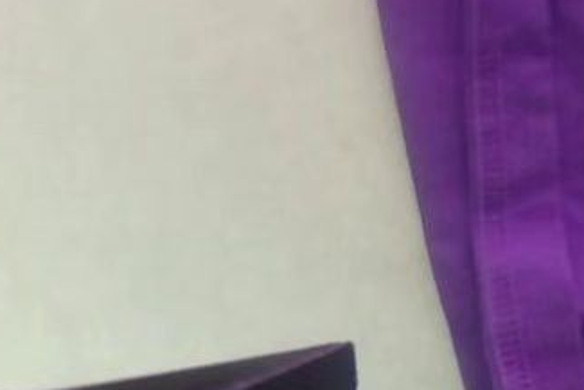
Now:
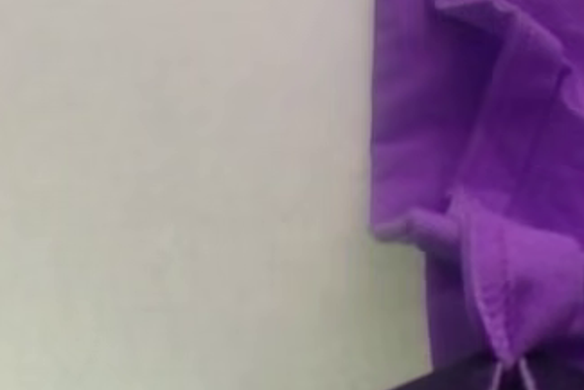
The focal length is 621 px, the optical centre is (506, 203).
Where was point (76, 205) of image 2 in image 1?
out of view
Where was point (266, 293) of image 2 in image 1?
[216, 41]
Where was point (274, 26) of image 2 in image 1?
out of view
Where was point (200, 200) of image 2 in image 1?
out of view
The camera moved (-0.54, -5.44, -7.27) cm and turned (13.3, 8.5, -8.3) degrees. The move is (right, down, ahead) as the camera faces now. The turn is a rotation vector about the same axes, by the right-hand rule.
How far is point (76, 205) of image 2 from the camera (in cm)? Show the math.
In image 1: out of view, so can't triangulate
Depth: about 20.3 cm
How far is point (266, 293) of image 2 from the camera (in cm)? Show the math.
In image 1: (216, 41)
Lens distortion: too large to triangulate
Depth: about 21.5 cm
